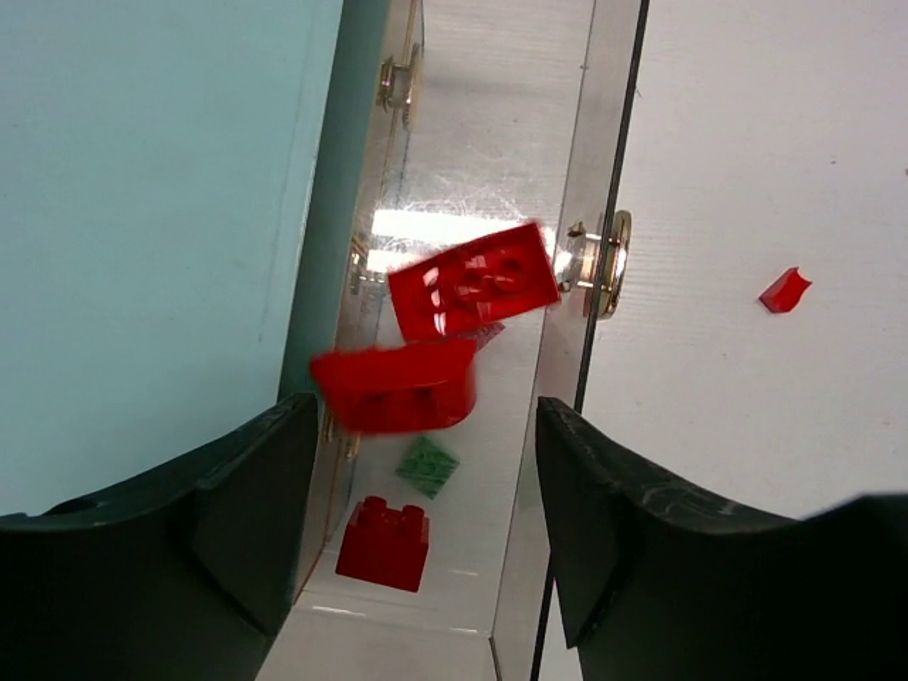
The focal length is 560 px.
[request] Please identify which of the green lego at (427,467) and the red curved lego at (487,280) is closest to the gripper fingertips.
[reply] red curved lego
